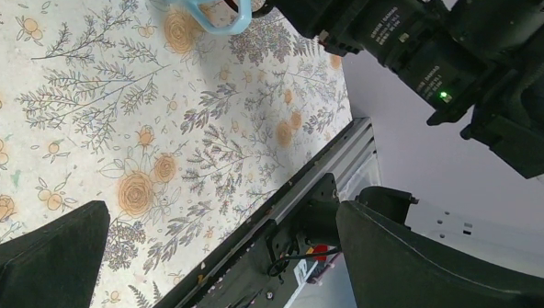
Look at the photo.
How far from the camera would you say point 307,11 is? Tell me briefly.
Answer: It's 362 mm away.
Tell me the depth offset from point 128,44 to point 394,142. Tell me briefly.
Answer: Close to 479 mm.
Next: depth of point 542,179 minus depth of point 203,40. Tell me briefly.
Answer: I'd say -83 mm.
